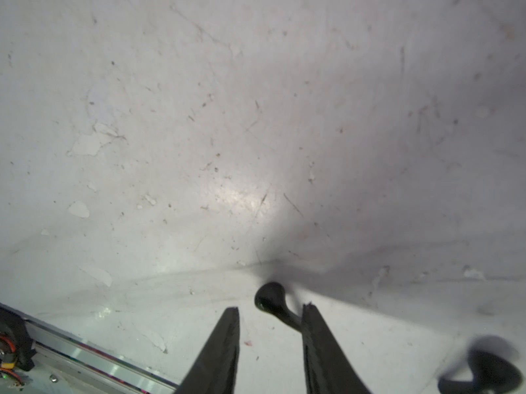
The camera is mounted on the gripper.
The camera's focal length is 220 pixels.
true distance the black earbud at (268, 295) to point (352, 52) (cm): 9.9
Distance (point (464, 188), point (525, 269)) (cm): 3.7
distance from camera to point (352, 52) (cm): 7.0
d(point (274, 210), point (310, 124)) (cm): 3.7
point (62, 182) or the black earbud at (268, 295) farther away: point (62, 182)
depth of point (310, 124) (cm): 8.2
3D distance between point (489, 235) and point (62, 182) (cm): 20.8
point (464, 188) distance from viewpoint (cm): 7.5
